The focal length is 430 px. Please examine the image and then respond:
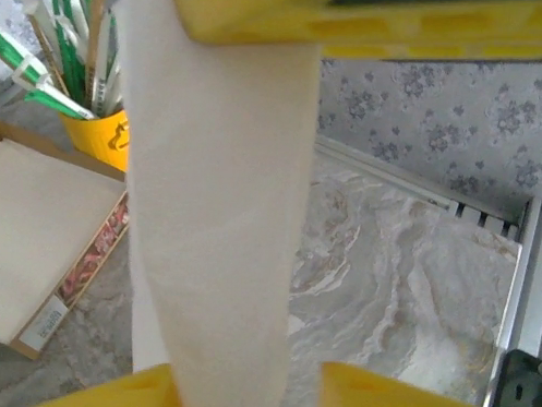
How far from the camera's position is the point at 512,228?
565mm

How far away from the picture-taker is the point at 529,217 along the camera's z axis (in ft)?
1.822

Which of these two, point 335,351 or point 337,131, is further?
point 337,131

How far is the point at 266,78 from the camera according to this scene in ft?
0.237

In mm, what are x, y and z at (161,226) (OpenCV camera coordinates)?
(-20, 4, 79)

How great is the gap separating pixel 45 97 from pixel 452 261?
0.466 meters

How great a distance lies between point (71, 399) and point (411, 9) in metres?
0.075

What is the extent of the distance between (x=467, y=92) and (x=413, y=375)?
0.324 metres

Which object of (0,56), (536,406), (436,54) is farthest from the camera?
(0,56)

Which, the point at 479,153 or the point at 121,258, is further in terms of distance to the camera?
the point at 479,153

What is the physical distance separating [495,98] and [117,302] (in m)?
0.481

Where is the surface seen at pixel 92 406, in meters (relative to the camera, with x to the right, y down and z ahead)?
(-0.030, 0.034, 0.067)

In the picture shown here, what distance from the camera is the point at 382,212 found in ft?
1.773

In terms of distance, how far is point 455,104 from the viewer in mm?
531

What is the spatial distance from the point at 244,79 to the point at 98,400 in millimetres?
59

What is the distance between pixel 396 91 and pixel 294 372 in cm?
36.3

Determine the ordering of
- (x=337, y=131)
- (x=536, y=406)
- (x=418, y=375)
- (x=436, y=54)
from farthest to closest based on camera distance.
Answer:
1. (x=337, y=131)
2. (x=418, y=375)
3. (x=536, y=406)
4. (x=436, y=54)

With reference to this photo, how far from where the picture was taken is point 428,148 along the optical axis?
1.964 ft

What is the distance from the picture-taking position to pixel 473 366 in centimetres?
44.2

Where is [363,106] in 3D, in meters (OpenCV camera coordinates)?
(0.125, -0.131, 0.596)

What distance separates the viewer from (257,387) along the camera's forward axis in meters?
0.084

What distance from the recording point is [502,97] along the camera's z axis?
1.637 ft
